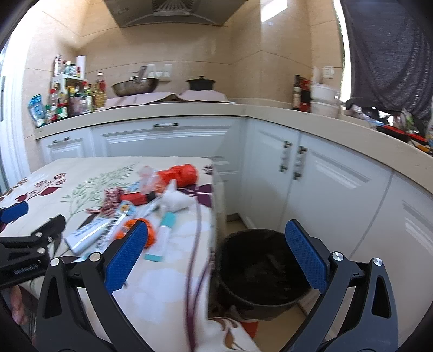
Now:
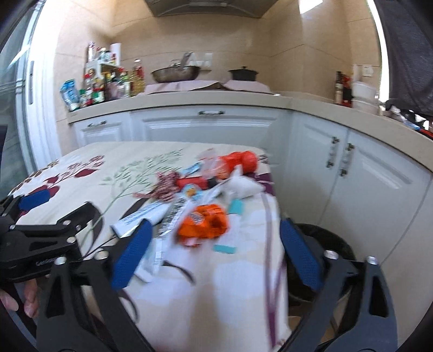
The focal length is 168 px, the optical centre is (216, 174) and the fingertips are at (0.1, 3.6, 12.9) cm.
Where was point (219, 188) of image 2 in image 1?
[156, 202]
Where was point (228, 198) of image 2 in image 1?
[162, 211]
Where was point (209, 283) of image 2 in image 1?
[137, 288]
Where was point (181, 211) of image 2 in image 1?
[116, 225]
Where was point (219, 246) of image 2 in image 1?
[149, 255]
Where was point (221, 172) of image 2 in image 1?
[159, 186]
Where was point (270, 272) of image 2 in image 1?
[192, 279]
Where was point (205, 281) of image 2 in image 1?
[134, 286]
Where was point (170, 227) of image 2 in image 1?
[105, 239]
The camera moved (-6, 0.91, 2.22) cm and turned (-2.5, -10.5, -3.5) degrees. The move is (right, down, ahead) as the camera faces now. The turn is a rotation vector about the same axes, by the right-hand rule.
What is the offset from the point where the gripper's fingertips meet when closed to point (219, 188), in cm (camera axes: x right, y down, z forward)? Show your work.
Match in image 1: (156, 202)
Lens distortion: too large to triangulate
Depth ≈ 27.3 cm
Right of the camera = (x - centre x) × depth / focal length = (219 - 216) × 27.3 / 168 = 0.5 cm
Down from the camera = (y - centre y) × depth / focal length = (188 - 174) × 27.3 / 168 = 2.3 cm
Offset = (right, down, depth) - fingertips = (0.5, 2.3, 27.3) - (0.1, 3.6, 12.9) = (0.4, -1.3, 14.4) cm
Between the fingers? no
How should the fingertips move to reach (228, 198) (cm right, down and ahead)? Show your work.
Match in image 1: (162, 211)
Lens distortion: too large to triangulate
Depth ≈ 25.1 cm
Right of the camera = (x - centre x) × depth / focal length = (228 - 216) × 25.1 / 168 = 1.8 cm
Down from the camera = (y - centre y) × depth / focal length = (198 - 174) × 25.1 / 168 = 3.6 cm
Offset = (right, down, depth) - fingertips = (1.8, 3.6, 25.1) - (0.1, 3.6, 12.9) = (1.7, 0.0, 12.2) cm
Between the fingers? no
